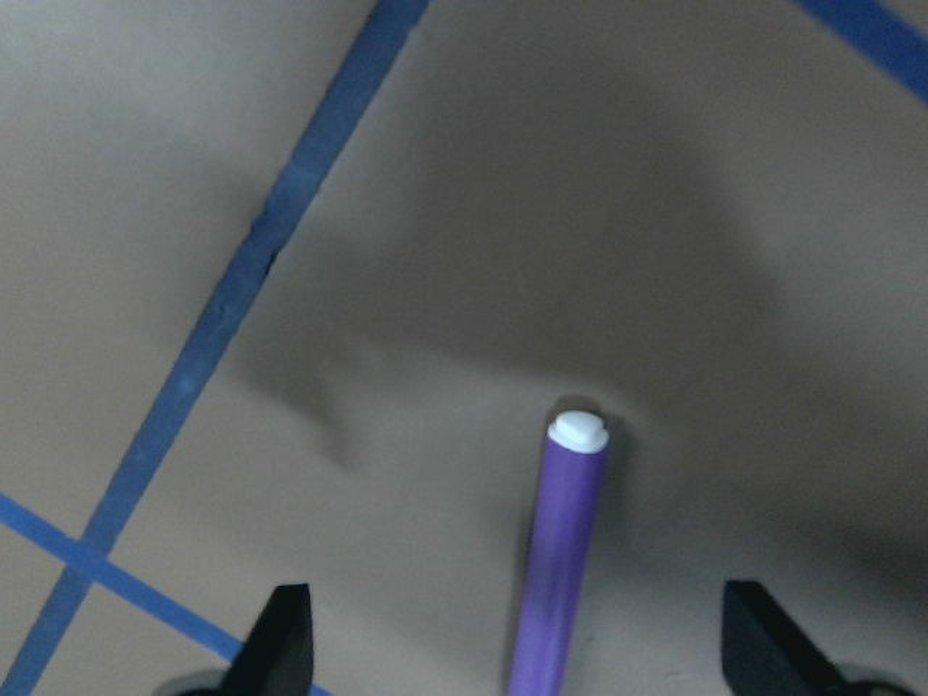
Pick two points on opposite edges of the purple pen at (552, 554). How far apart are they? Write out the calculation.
True size ≈ 1.5 cm
Edges: (529, 551), (585, 560)
Size in the image = √((585 − 529)² + (560 − 551)²) = 57 px
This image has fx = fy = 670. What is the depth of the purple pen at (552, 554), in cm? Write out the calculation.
Depth = focal length × true size ÷ size in the image = 670 × 1.5 ÷ 57 = 17.6 cm
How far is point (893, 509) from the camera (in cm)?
17.5
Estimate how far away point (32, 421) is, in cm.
19.4
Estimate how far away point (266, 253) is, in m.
0.171
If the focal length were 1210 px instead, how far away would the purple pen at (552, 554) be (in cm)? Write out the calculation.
Depth = focal length × true size ÷ size in the image = 1210 × 1.5 ÷ 57 = 31.8 cm
